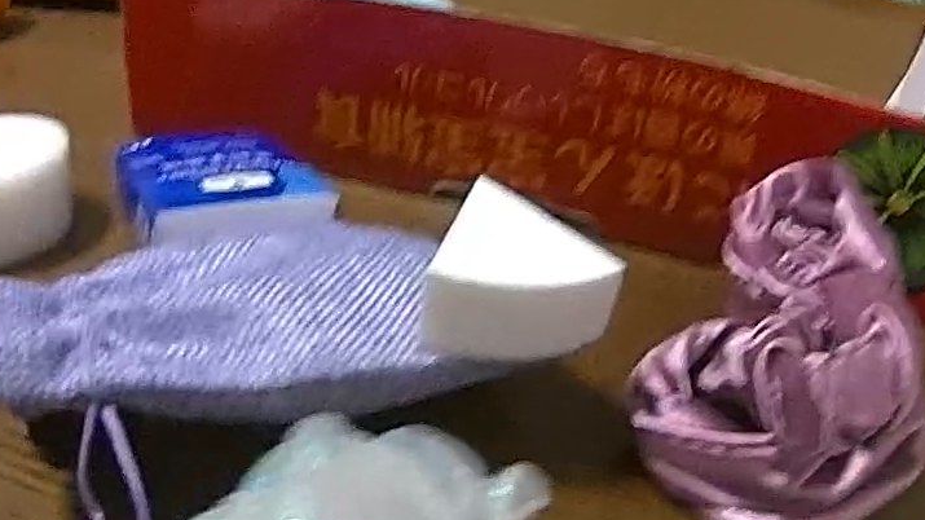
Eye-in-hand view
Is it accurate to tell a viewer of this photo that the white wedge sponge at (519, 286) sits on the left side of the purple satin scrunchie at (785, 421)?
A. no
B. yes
B
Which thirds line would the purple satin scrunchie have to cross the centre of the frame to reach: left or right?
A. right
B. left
B
